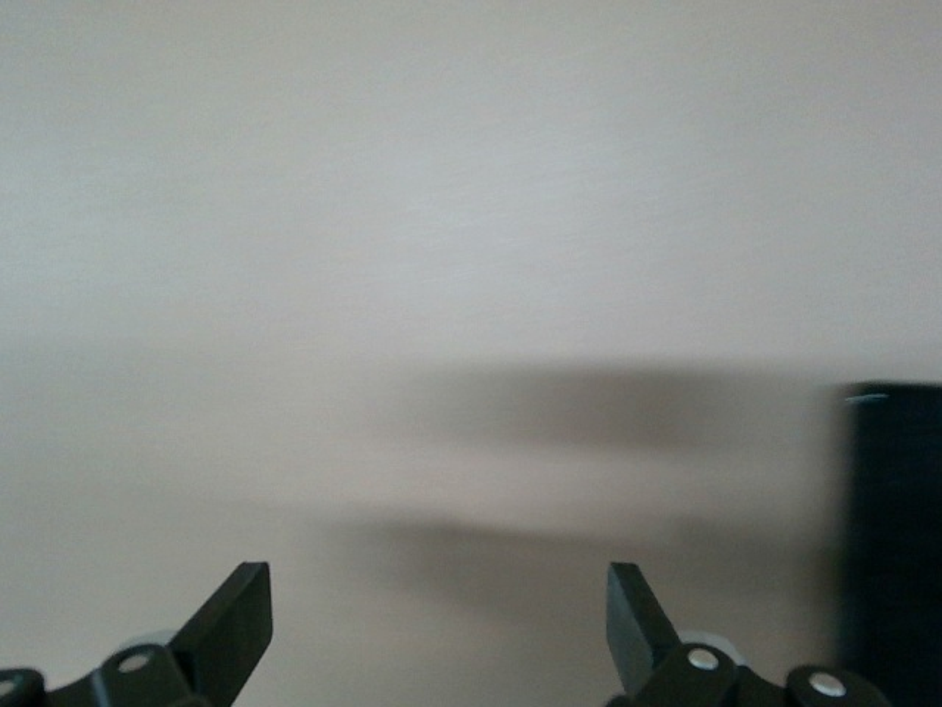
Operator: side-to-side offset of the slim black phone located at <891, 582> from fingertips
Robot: 15.5 centimetres to the right.
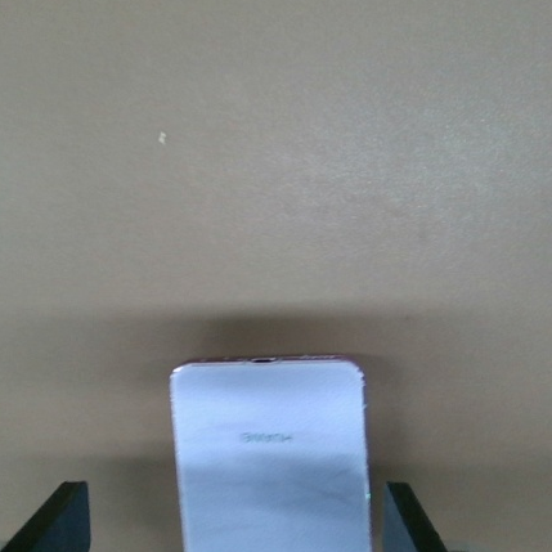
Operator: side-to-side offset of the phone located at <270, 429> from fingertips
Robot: 1.1 centimetres to the right.
